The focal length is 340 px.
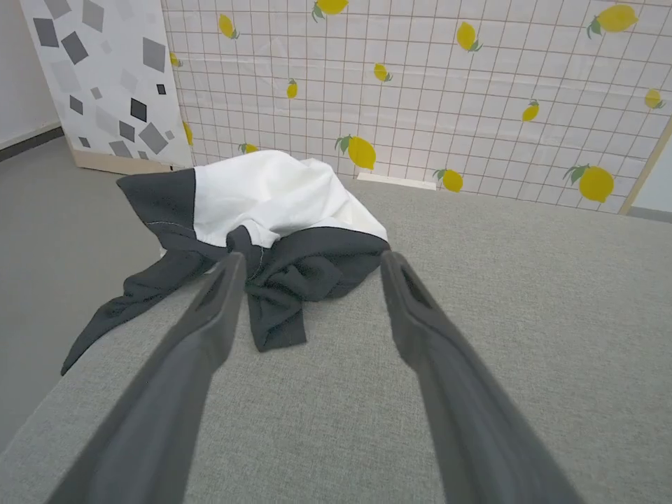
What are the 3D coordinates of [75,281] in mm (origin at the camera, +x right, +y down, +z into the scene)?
(-667, 77, 808)

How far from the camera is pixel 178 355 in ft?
0.236

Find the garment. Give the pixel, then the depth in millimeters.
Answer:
(273, 203), 288 millimeters

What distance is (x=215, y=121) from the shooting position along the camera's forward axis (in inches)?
39.77

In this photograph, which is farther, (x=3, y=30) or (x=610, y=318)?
(x=3, y=30)

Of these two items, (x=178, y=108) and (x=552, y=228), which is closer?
(x=552, y=228)

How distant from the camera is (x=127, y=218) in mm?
1021

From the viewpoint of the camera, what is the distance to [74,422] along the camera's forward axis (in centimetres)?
21.4

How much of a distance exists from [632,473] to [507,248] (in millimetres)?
206

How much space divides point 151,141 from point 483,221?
1105mm

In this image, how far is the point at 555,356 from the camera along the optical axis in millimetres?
261

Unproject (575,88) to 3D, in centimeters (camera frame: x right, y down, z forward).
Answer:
(53.3, -36.5, 78.7)

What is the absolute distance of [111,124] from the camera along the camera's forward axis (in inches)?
42.78

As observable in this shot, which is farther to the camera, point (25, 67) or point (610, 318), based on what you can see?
point (25, 67)

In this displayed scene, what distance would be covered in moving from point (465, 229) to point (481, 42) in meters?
0.611

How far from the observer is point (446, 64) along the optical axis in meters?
0.807

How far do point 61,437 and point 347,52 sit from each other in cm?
90.4

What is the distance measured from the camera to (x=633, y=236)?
401 mm
